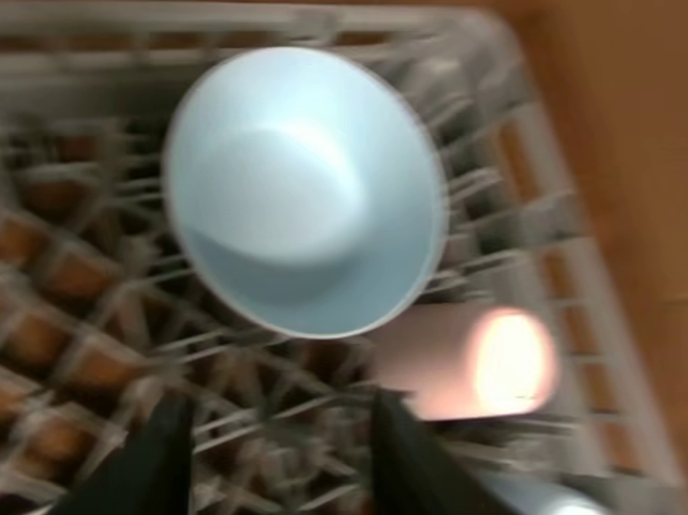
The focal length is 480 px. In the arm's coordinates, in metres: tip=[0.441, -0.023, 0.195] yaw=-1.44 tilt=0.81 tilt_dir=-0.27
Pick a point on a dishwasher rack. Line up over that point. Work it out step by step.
Dishwasher rack: at (21, 312)
Where the gripper would land: (156, 413)
Error right in the picture ≈ -0.074 m
Error up in the picture ≈ 0.051 m
Picture right, in the arm's axes = (cos(yaw), sin(yaw)) = (cos(-1.44), sin(-1.44)) = (0.130, -0.991)
Picture up, in the arm's axes = (-sin(yaw), cos(yaw)) = (0.991, 0.130)
Move = error right × picture right + error up × picture up = -0.074 × (0.130, -0.991) + 0.051 × (0.991, 0.130) = (0.041, 0.080) m
Goal = tip + move = (0.441, -0.023) + (0.041, 0.080) = (0.482, 0.057) m
Distance to move = √(0.041² + 0.080²) = 0.090 m
Lined up to begin with (within 0.02 m)? 0.090 ≥ 0.02, so no
